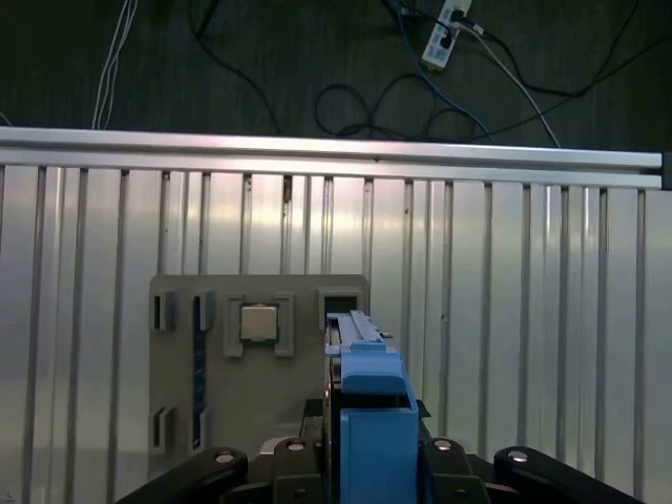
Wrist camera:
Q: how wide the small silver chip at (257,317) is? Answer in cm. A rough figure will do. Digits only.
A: 3
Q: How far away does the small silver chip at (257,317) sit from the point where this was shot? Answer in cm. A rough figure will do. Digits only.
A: 38
